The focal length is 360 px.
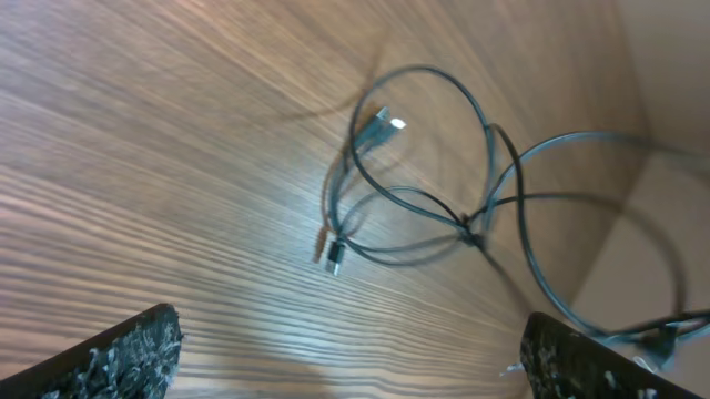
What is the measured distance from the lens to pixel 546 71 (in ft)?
1.53

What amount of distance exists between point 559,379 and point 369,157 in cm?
27.4

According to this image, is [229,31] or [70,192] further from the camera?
[229,31]

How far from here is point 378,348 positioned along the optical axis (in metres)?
0.43

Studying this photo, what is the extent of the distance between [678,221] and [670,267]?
9.9cm

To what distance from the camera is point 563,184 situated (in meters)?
0.59

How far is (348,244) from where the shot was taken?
14.05 inches

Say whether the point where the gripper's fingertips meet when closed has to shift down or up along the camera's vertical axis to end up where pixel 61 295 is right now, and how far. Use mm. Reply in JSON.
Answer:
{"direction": "down", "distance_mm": 27}

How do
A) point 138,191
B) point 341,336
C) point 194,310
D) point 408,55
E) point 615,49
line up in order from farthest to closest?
point 615,49 → point 341,336 → point 408,55 → point 194,310 → point 138,191

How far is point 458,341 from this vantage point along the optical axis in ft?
1.78

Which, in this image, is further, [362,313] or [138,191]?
[362,313]

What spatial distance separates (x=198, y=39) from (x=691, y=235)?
922mm

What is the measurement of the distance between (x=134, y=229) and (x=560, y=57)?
530 mm

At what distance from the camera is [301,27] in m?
0.27

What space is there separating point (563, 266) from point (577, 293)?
153mm

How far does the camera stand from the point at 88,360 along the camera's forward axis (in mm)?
64

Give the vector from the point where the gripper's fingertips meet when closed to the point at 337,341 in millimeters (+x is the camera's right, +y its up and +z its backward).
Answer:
(-18, -120, -295)

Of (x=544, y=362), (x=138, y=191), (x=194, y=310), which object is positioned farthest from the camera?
(x=194, y=310)

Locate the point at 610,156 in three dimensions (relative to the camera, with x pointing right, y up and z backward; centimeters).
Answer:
(48.1, 8.3, -67.2)

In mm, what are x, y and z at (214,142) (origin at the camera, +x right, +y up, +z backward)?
(-100, 41, -255)

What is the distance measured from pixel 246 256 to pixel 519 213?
0.41m

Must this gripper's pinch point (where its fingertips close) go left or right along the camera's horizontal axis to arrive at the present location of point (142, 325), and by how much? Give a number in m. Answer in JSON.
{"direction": "left", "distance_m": 0.046}

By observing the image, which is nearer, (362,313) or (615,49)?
(362,313)

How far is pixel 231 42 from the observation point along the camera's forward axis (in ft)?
0.79

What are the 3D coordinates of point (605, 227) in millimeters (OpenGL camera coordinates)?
(540, -59, -772)

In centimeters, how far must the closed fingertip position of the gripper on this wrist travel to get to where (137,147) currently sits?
20.4

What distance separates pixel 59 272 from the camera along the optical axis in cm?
22.4
